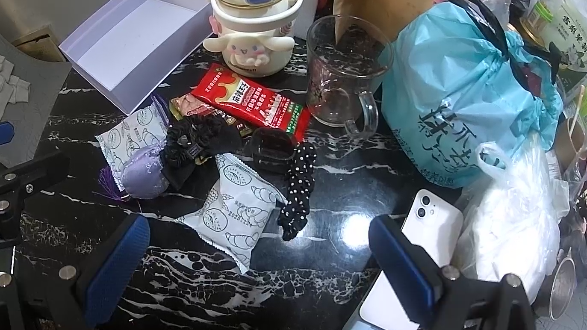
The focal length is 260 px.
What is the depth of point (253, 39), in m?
0.264
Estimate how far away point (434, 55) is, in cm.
18.7
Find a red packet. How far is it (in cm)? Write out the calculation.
Pixel: (246, 100)
Edges: (202, 79), (306, 128)
Size in the image = √((306 - 202)² + (128 - 79)²) = 115 px
Real size ≈ 14.0 cm
Depth = focal length · real size / size in the image = 260 · 14.0 / 115 = 31.7 cm
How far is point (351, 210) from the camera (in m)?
0.272
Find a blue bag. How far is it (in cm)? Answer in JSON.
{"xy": [455, 86], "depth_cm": 16.9}
